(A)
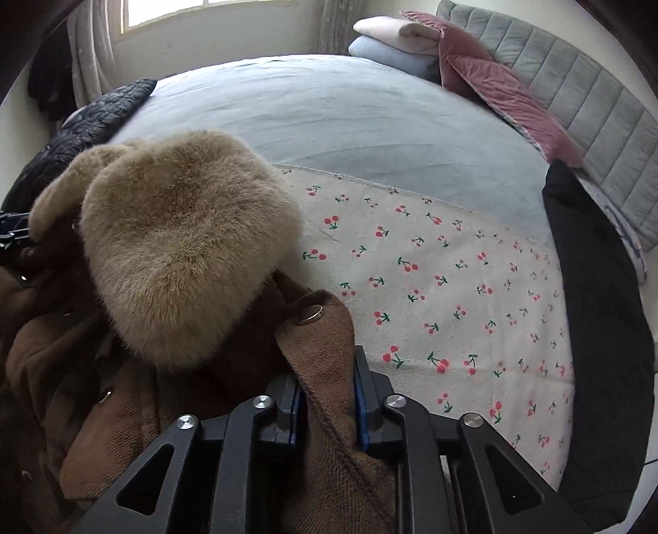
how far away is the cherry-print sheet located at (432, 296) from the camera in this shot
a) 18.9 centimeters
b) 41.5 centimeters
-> a)
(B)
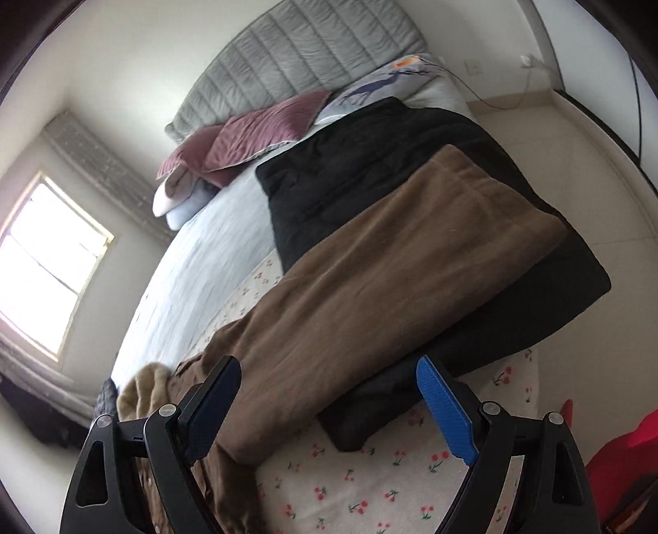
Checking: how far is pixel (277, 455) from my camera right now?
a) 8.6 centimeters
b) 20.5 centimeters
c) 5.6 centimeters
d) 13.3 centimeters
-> b)
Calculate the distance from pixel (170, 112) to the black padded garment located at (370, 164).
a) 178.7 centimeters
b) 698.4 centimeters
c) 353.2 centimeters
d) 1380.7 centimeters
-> a)
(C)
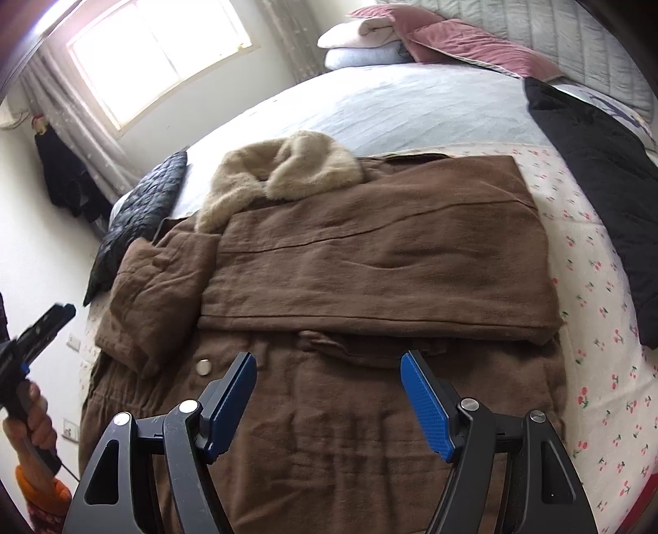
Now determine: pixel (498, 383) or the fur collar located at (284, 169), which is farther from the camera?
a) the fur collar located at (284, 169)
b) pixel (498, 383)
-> a)
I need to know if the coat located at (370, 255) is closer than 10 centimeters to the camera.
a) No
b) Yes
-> a)
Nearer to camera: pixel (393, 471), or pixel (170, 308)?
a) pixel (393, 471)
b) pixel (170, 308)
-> a)
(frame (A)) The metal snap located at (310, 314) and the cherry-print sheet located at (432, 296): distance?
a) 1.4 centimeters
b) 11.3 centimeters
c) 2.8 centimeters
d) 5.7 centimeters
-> b)
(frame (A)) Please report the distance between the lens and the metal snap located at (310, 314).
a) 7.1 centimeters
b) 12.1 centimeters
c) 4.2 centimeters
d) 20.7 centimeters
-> b)
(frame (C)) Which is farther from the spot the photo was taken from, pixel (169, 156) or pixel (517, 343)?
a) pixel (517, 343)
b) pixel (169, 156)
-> b)
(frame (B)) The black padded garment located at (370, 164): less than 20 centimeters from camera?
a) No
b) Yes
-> a)
